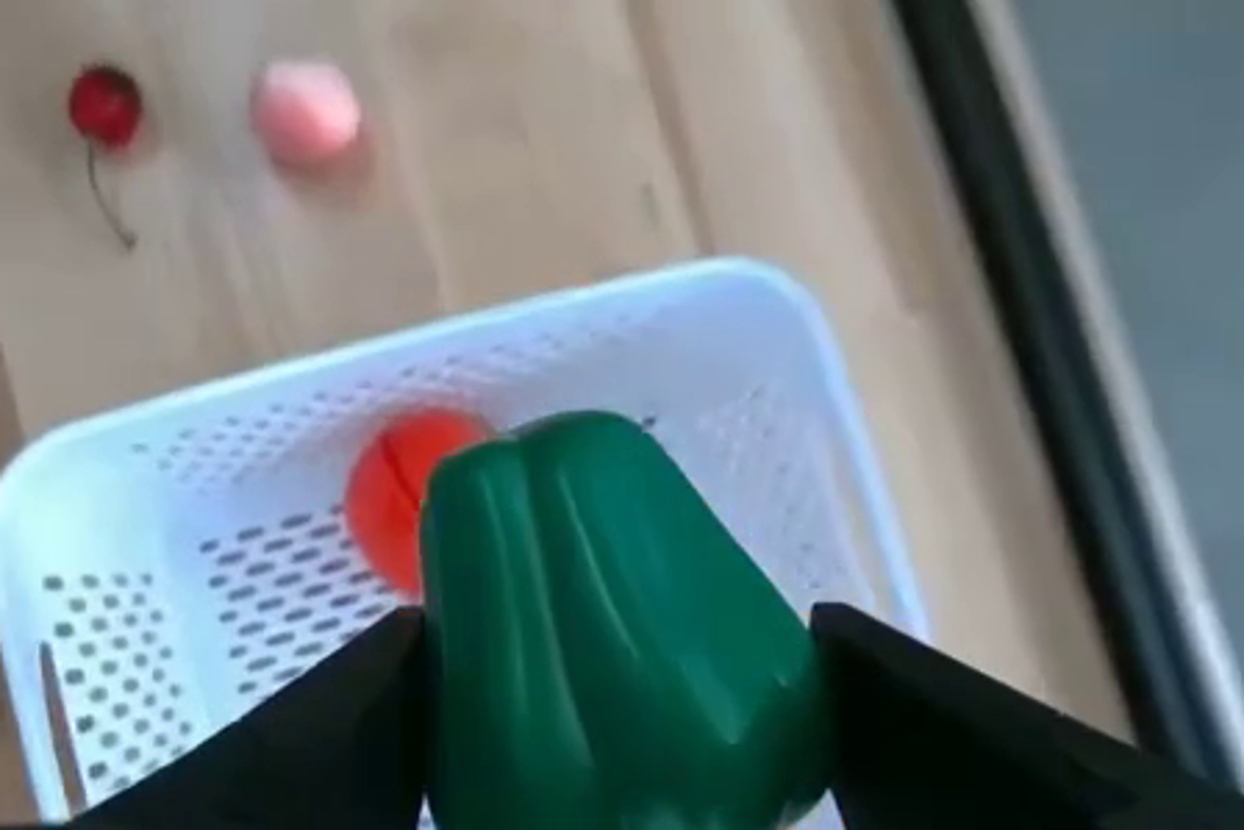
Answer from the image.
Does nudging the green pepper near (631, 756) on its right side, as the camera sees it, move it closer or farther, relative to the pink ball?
Closer.
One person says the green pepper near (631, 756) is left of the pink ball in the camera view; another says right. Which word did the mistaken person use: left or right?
Left.
